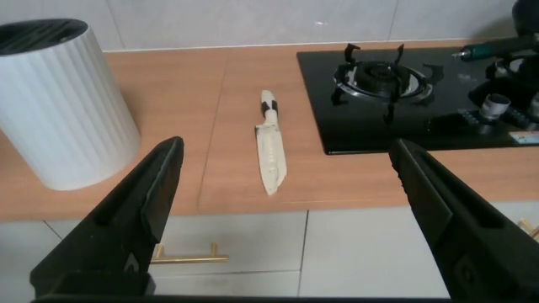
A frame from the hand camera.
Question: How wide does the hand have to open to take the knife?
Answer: The span of the knife from edge to edge is 4.1 cm.

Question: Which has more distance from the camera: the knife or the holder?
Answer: As for the holder and the knife, the farther away is the knife.

